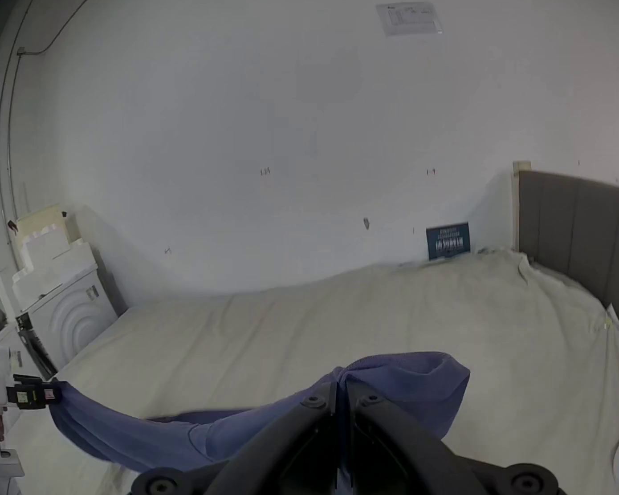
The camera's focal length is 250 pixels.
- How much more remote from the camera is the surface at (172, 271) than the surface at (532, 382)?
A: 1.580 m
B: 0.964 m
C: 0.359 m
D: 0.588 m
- B
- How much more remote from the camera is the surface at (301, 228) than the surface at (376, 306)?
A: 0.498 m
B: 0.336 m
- B
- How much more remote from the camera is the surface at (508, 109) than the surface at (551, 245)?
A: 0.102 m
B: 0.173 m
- B
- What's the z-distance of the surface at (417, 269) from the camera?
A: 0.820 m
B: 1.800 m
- A
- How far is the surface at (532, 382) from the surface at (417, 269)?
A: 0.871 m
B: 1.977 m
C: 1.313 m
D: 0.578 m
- D
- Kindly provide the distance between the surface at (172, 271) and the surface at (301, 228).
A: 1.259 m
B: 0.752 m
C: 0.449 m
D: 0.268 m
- B
